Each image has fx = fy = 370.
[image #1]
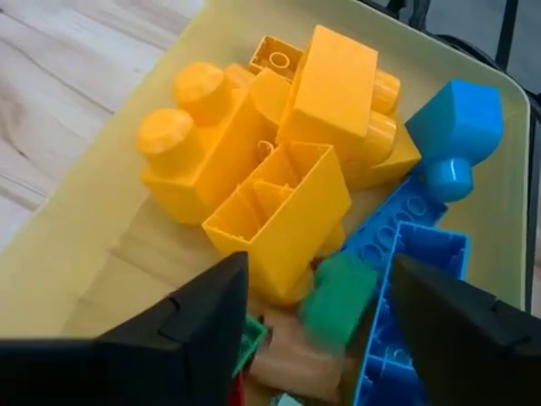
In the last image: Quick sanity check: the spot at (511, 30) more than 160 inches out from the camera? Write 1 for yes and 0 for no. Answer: 0
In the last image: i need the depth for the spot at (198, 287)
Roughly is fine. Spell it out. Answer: three inches
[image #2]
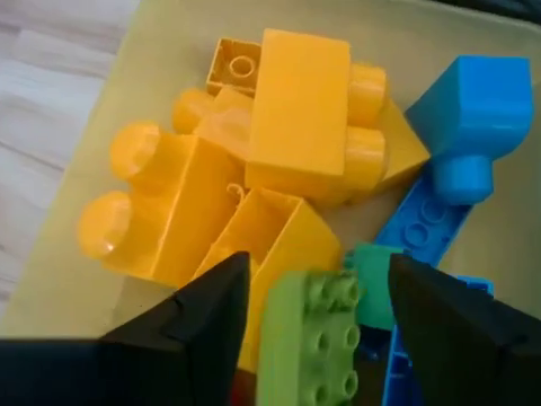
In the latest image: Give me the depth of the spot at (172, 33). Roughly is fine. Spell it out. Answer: nine inches
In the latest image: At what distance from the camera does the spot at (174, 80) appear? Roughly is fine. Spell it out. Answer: nine inches
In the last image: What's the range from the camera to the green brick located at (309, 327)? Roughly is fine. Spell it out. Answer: five inches
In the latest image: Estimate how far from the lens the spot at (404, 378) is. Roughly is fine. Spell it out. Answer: five inches
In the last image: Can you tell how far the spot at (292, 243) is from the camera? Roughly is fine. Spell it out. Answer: five inches
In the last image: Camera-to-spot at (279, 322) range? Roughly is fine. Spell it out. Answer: five inches
